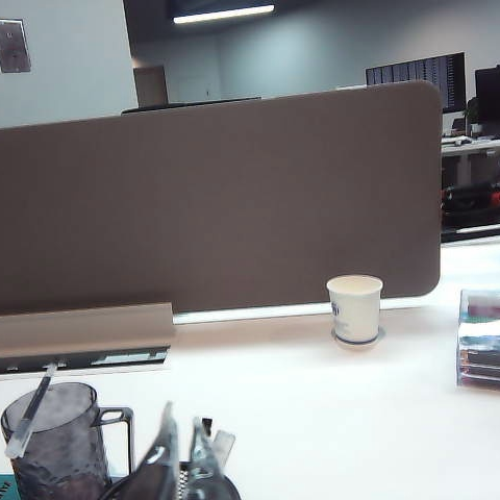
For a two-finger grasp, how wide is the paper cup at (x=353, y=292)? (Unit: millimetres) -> 59 millimetres or so.
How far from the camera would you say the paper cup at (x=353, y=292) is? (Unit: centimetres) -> The camera is 62.2 centimetres from the paper cup at (x=353, y=292).
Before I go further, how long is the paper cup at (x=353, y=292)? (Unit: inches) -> It's about 3.7 inches long.
